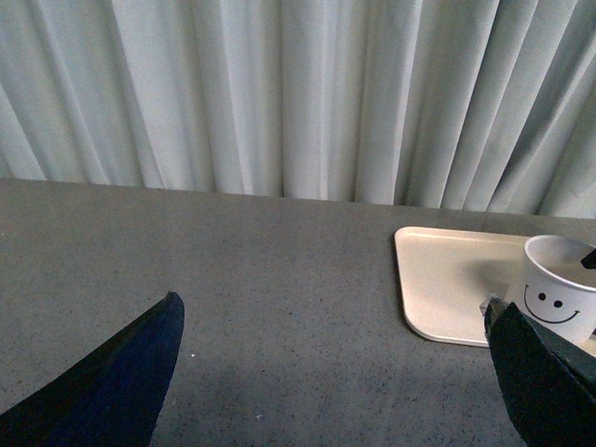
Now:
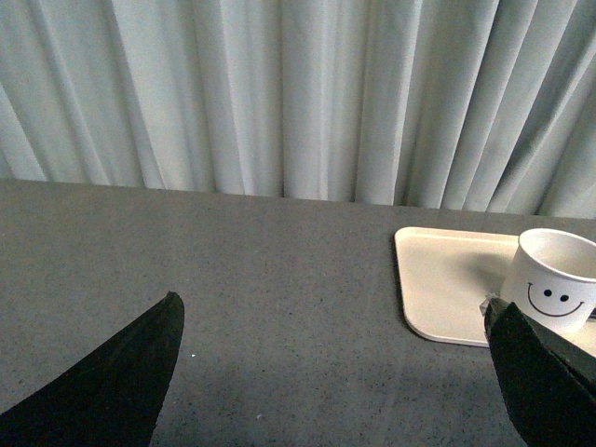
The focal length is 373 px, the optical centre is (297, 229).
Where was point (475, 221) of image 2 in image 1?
[475, 220]
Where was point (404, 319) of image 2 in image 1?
[404, 319]
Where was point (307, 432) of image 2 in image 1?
[307, 432]
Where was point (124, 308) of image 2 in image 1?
[123, 308]
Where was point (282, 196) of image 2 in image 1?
[282, 195]
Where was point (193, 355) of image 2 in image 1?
[192, 355]
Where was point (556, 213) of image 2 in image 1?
[556, 213]
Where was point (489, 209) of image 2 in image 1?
[489, 209]
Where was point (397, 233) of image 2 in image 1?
[397, 233]
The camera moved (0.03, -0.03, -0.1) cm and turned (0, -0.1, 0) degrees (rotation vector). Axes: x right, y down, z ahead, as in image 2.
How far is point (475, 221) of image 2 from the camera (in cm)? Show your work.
Match in image 1: (475, 220)
Lens distortion: small
Corrected for the turn = (475, 220) rotated by (0, 0.1, 0) degrees = (476, 220)
Parallax in x = 476 - 475 = 1 px, too small to triangulate
Depth by eye ≈ 63.9 cm
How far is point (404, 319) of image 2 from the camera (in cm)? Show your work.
Match in image 1: (404, 319)
Lens distortion: small
Corrected for the turn = (404, 319) rotated by (0, 0.1, 0) degrees = (405, 319)
Parallax in x = 405 - 404 = 1 px, too small to triangulate
Depth by eye ≈ 42.9 cm
